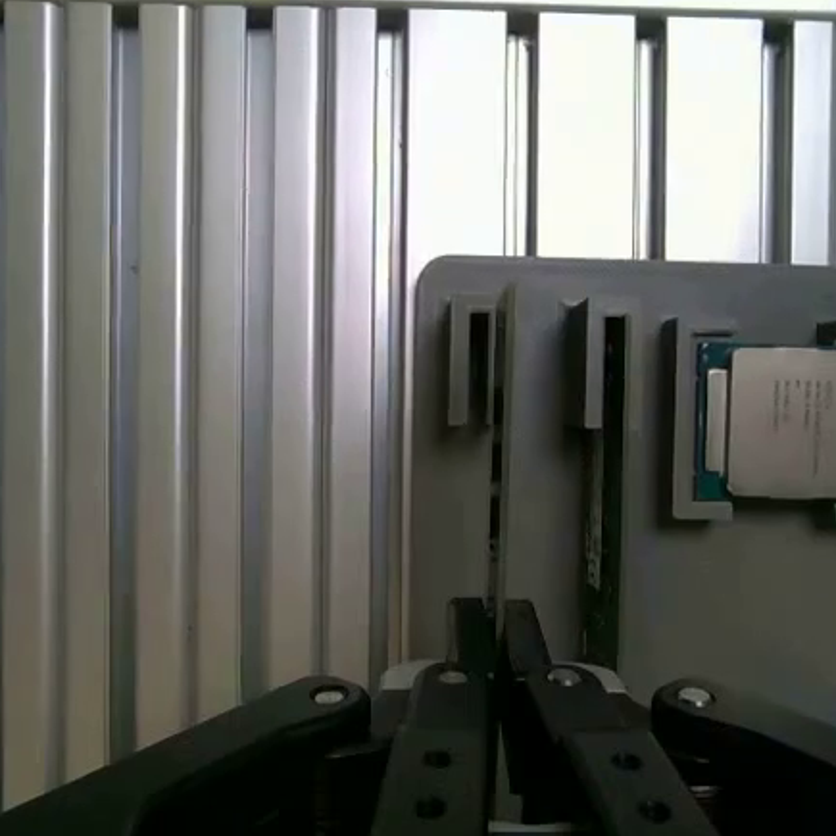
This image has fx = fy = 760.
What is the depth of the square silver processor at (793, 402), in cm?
21.3
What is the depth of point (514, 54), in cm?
23.3
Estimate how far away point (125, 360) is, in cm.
22.9
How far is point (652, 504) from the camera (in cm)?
22.3
